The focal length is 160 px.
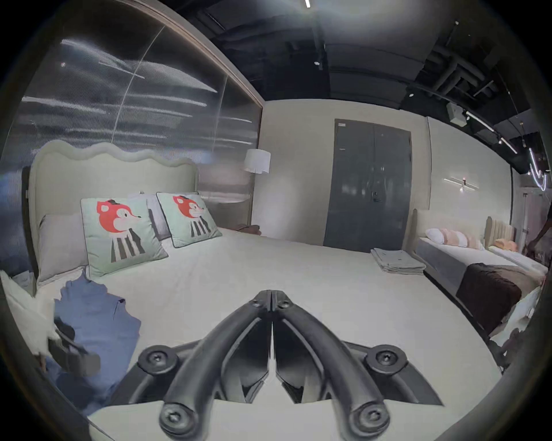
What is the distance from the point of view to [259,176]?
2912 mm

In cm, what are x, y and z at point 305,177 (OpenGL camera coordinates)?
(49.2, 74.4, -267.9)

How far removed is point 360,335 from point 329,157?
2668mm

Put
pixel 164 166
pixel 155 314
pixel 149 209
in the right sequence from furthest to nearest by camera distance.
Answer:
pixel 164 166 → pixel 149 209 → pixel 155 314

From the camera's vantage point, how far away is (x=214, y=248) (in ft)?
3.043

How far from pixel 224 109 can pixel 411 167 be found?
10.081ft

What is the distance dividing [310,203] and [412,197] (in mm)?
1849

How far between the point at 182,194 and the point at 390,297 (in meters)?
1.382

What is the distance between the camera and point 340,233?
8.591 feet

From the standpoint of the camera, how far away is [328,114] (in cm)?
239.9

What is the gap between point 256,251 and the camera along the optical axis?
0.968 metres

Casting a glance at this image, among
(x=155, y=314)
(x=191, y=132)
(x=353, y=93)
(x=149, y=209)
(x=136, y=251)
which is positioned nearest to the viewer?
(x=155, y=314)

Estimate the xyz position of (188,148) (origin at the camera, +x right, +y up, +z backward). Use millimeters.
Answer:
(-885, 739, -1385)

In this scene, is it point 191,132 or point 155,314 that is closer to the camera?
point 155,314

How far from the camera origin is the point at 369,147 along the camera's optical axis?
228.2 centimetres

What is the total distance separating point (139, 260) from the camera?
0.555m

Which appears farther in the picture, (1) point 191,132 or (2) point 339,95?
(2) point 339,95

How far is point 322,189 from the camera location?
8.611 ft

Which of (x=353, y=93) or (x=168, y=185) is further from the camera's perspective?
(x=353, y=93)

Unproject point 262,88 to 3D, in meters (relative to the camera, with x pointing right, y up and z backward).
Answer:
(-0.283, 2.784, -2.676)

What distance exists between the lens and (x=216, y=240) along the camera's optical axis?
42.36 inches

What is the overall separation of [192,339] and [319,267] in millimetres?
662

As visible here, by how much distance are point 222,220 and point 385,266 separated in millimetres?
1961
